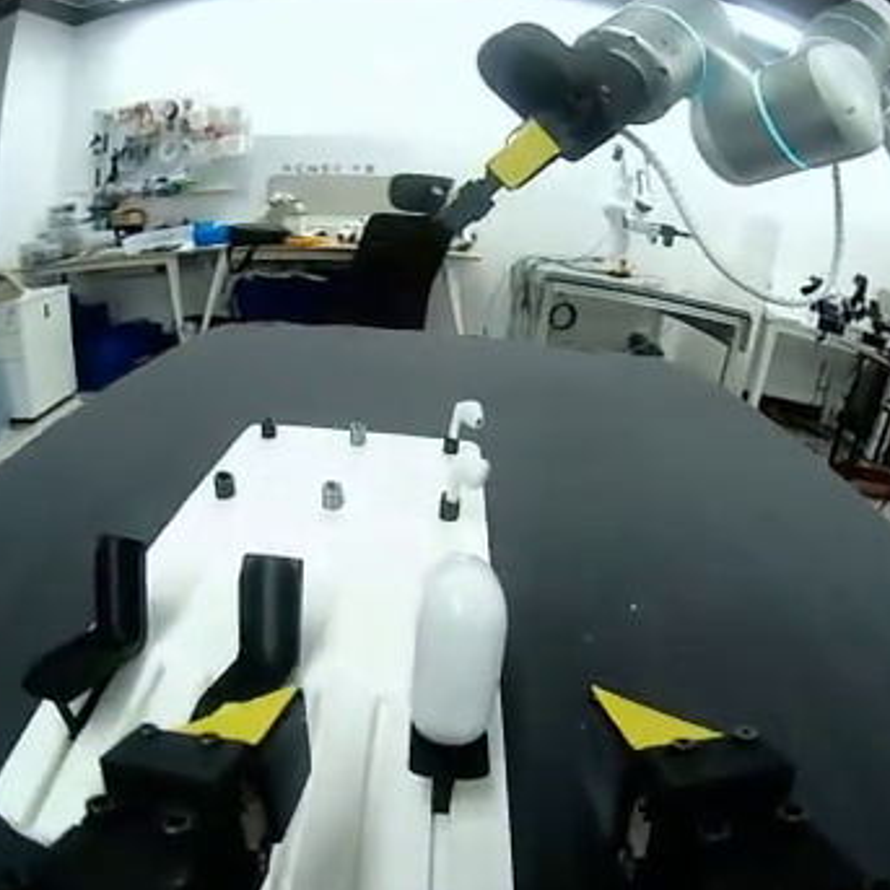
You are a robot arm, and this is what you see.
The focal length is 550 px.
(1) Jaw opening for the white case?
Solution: 23 millimetres
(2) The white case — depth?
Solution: 129 millimetres
